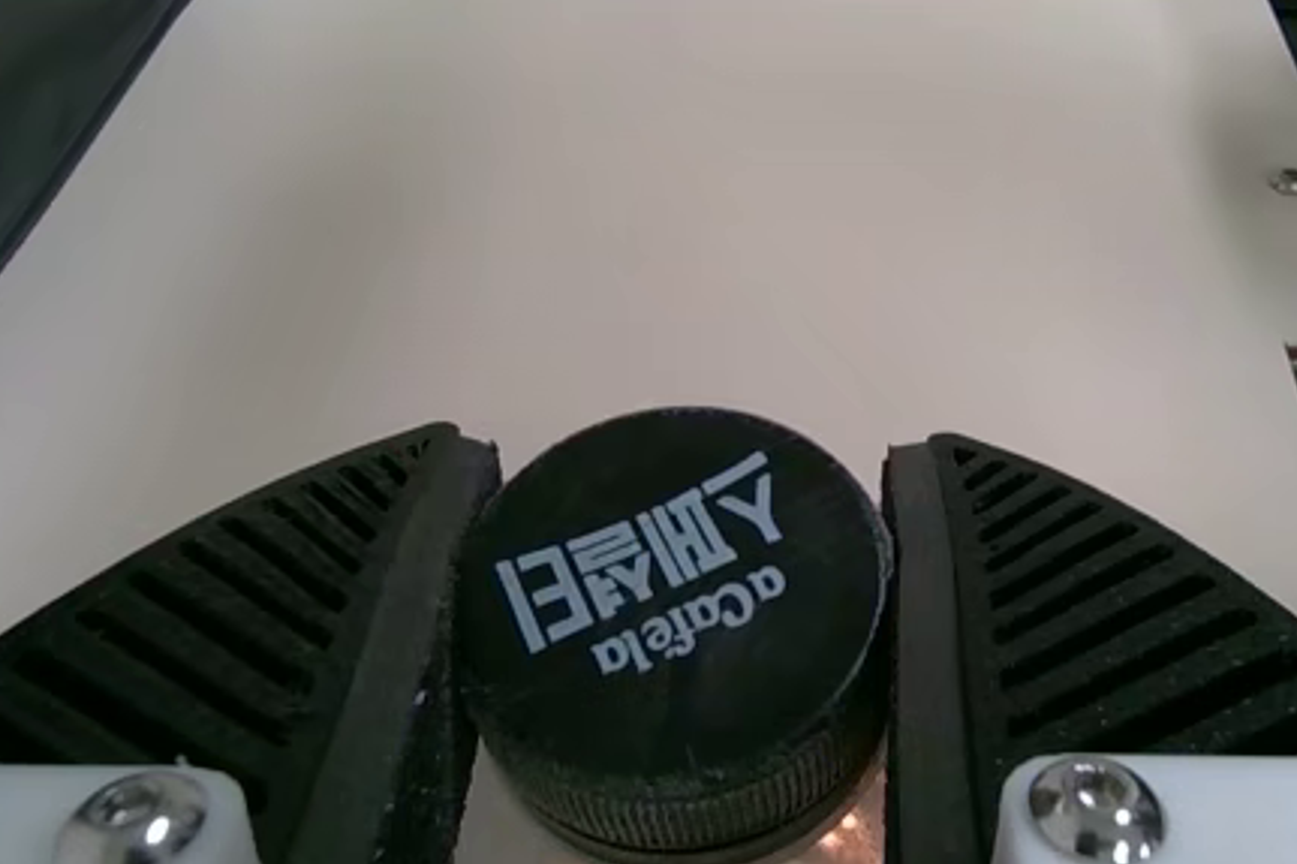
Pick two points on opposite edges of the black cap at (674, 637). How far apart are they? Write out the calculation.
Physical size ≈ 4.1 cm
Opposite edges: (674, 410), (674, 856)
Apparent size = 856 - 410 = 446 px
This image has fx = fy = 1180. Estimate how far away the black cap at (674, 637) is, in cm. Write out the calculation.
Depth = focal length * physical size / apparent size = 1180 * 4.1 / 446 = 10.8 cm
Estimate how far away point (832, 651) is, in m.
0.102
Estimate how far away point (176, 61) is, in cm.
47.6
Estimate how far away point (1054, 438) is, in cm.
33.4
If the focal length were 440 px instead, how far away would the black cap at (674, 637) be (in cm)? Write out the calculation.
Depth = focal length * physical size / apparent size = 440 * 4.1 / 446 = 4.0 cm
